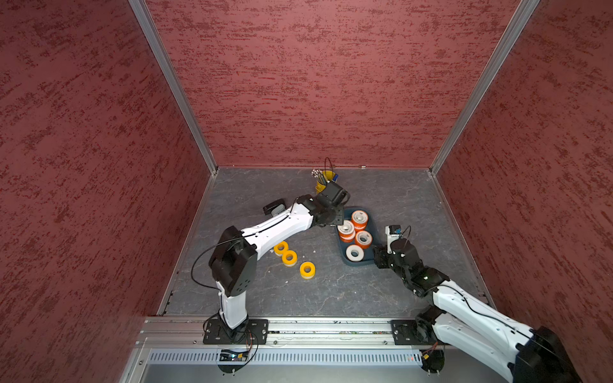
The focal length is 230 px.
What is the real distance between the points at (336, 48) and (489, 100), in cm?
62.2
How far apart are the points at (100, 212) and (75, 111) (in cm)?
25.2
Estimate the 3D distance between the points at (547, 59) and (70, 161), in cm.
128.6
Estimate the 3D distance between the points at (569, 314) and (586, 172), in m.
0.37
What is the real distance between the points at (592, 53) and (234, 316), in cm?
111.3
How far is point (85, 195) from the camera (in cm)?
56.7
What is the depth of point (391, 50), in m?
0.82
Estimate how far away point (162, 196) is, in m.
0.86
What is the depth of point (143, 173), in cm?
75.9
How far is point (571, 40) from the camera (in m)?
0.61
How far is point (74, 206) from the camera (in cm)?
54.1
